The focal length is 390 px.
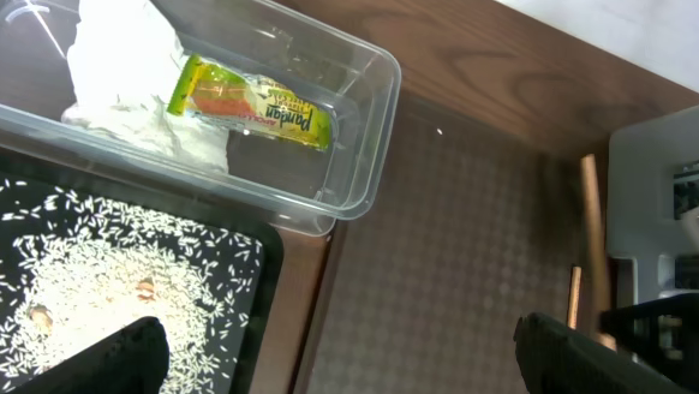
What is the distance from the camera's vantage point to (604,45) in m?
0.534

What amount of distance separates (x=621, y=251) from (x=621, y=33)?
0.932 feet

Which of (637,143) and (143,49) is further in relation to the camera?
(637,143)

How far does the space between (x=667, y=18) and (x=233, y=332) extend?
599 mm

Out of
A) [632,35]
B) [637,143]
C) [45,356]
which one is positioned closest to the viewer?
[45,356]

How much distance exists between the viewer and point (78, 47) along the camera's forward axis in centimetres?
28.9

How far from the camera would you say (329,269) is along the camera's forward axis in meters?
0.352

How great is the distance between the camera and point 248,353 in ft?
1.036

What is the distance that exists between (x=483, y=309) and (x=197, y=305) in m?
0.271

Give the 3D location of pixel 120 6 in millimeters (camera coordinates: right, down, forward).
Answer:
(-171, -142, 285)

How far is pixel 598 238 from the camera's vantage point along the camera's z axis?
1.510 ft

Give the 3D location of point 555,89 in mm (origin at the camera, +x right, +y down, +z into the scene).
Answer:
(259, -135, 494)

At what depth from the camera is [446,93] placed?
437 millimetres

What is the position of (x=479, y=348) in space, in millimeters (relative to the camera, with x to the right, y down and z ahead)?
(128, 149, 384)

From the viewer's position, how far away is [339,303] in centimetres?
34.9

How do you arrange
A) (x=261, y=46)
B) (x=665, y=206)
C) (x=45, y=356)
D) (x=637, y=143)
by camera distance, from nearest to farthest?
(x=45, y=356)
(x=261, y=46)
(x=665, y=206)
(x=637, y=143)

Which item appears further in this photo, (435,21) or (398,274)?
(435,21)

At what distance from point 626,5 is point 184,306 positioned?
57.9cm

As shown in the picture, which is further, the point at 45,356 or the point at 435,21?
the point at 435,21

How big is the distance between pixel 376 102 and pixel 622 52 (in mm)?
442

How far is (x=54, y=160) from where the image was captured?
298mm

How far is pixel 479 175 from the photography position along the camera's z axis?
0.425m

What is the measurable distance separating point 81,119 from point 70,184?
0.171 ft
